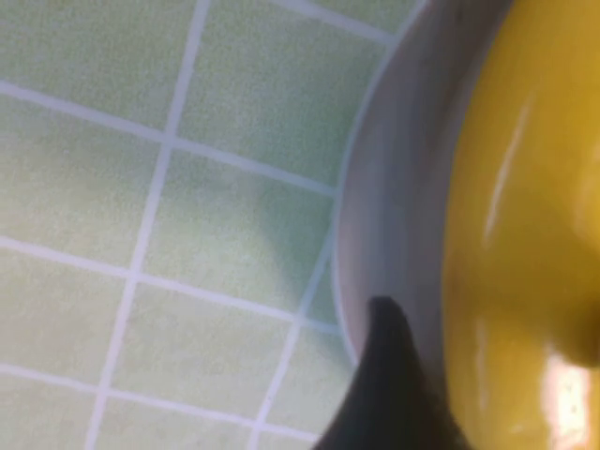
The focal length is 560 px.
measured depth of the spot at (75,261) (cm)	15
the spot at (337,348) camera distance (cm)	17
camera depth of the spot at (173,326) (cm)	16
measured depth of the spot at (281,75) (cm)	14
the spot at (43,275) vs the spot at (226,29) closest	spot at (226,29)
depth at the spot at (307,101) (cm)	14
